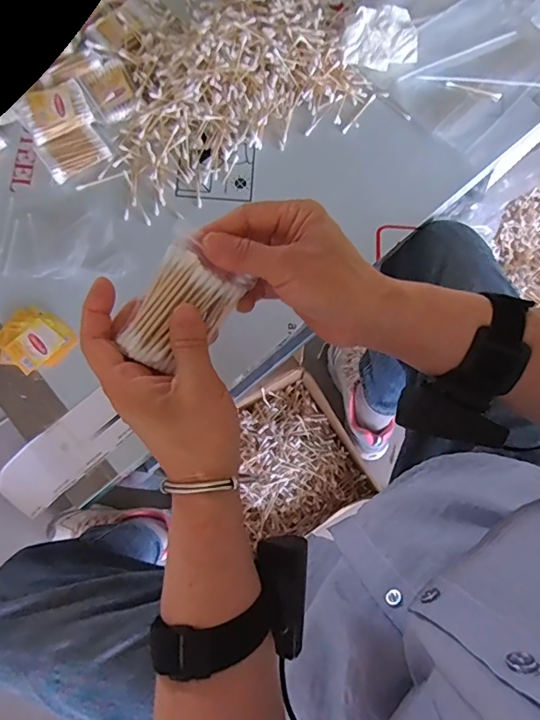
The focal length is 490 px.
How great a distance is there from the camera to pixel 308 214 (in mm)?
305

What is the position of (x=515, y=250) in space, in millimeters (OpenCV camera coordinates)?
(450, -201, 903)

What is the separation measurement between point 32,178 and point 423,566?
0.575 metres

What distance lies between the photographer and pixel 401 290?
0.293 m

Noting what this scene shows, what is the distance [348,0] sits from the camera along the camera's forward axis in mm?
657

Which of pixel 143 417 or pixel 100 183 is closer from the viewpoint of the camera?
pixel 143 417

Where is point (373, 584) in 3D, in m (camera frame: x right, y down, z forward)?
(0.079, 0.171, 0.375)

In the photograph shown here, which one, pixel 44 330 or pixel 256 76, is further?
pixel 256 76

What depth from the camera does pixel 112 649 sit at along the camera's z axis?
42.0cm

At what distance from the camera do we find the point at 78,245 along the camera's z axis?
1.823 feet

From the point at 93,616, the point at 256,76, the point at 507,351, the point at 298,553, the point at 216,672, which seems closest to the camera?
the point at 216,672

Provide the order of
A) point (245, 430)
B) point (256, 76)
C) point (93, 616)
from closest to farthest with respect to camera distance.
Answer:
point (93, 616), point (256, 76), point (245, 430)

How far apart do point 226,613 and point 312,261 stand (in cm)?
20.6

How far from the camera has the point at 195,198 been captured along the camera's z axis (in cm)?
57.9

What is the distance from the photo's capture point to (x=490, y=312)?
0.307 m

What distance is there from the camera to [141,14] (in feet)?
2.014

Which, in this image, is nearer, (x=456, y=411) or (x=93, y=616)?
(x=456, y=411)

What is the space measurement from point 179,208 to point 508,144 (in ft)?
1.387

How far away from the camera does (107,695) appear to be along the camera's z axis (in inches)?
16.19

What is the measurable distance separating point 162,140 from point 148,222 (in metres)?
0.103

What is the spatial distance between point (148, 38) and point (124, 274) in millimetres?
299

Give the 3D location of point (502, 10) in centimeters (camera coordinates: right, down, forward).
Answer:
(30.1, -45.1, 63.8)

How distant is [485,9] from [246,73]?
33.6 centimetres
